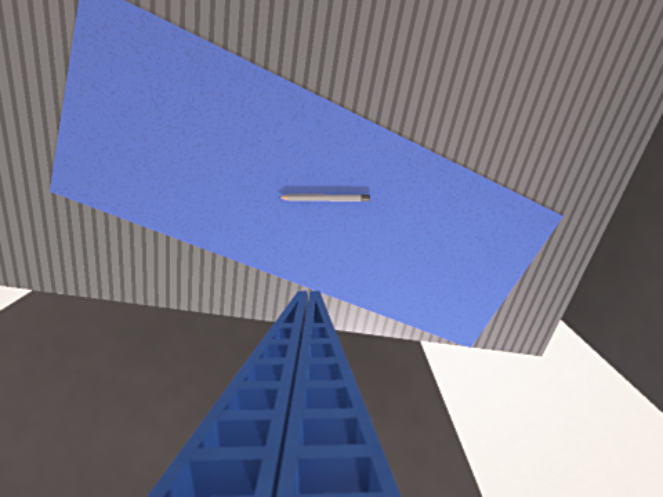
Which lies at the greater depth: the pencil at (x=326, y=198) or the spot at (x=177, y=372)? The spot at (x=177, y=372)
Between the spot at (x=350, y=28) and the spot at (x=224, y=355), which is nearer the lens? The spot at (x=350, y=28)
Can you measure the spot at (x=350, y=28) to the spot at (x=177, y=372)? Round it. Write numbers in words. Seventy-seven centimetres
What's the camera depth reading for the spot at (x=549, y=359)? Round it. Write numbers in words. One hundred sixty-two centimetres
What's the range from the camera to the spot at (x=421, y=450)? Round it. Write numbers in words. Seventy-one centimetres
Depth estimate for the spot at (x=232, y=57), please. Round it. Write numbers in words. Thirty-seven centimetres
